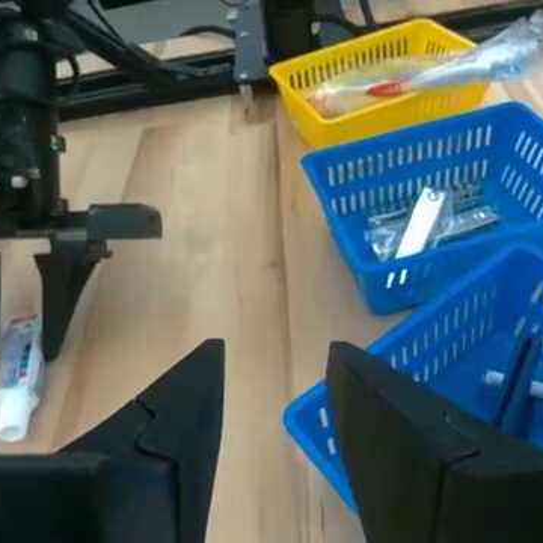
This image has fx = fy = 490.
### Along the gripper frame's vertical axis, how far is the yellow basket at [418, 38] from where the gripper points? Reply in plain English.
It's 10.0 centimeters up in the gripper's frame.

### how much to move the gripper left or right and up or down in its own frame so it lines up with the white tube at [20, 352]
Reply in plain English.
Shift 14.7 centimeters left and 9.7 centimeters down.

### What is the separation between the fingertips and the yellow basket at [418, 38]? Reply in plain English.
I estimate 42.5 centimeters.

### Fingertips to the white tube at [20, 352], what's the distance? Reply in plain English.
24.6 centimeters from the fingertips.

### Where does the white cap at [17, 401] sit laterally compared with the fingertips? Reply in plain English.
Estimate: 13.7 centimeters left.

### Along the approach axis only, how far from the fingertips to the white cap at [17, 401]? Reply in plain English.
Approx. 13.6 centimeters.

